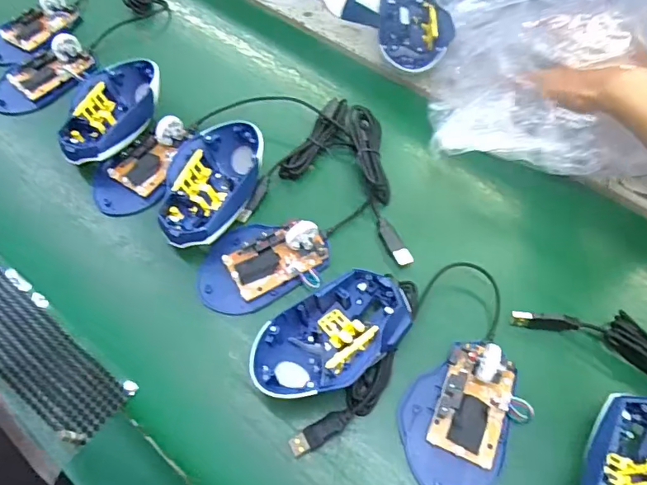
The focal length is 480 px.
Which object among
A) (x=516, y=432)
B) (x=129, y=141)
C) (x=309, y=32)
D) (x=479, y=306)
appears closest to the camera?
(x=516, y=432)

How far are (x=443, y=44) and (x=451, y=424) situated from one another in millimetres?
364

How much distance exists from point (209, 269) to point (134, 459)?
0.149 m

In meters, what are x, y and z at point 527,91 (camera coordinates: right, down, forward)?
(0.166, -0.123, 0.388)

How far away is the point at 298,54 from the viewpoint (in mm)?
528

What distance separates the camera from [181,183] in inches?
15.97

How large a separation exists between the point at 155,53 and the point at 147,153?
0.522ft

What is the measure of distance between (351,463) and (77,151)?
0.341 m

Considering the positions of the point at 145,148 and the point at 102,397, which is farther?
the point at 145,148

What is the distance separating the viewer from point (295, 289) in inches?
15.12

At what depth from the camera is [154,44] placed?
0.538 m

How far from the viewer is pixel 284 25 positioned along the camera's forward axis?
550 millimetres

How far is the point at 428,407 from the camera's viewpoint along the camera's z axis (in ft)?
1.116

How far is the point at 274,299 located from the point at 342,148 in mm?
165

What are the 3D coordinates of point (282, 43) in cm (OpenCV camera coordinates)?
(-4.6, -22.5, 53.7)

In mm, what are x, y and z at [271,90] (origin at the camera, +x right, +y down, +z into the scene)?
(-55, -161, 504)

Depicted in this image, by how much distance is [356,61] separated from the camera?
518 mm

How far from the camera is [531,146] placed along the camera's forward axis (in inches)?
15.75

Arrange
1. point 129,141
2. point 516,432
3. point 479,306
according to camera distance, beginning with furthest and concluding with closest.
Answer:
point 129,141 → point 479,306 → point 516,432

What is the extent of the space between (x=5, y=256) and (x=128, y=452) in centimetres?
20.3

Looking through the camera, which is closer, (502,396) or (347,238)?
(502,396)

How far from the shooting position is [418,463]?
32.4 centimetres

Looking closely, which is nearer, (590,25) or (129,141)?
(590,25)
